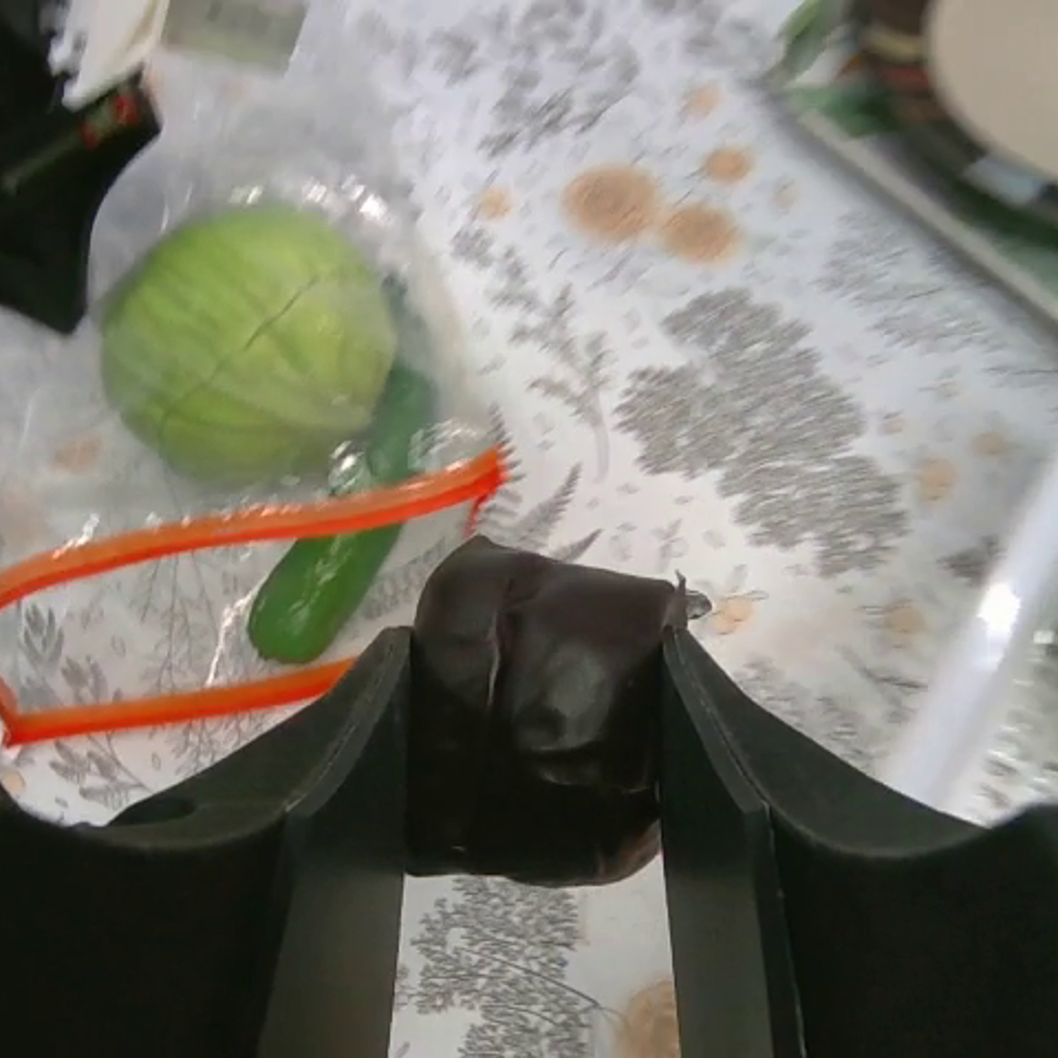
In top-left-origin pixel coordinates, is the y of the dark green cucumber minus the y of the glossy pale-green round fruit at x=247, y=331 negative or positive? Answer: positive
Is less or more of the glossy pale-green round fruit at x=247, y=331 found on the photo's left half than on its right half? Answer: more
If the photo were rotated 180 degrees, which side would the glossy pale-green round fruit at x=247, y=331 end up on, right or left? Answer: right
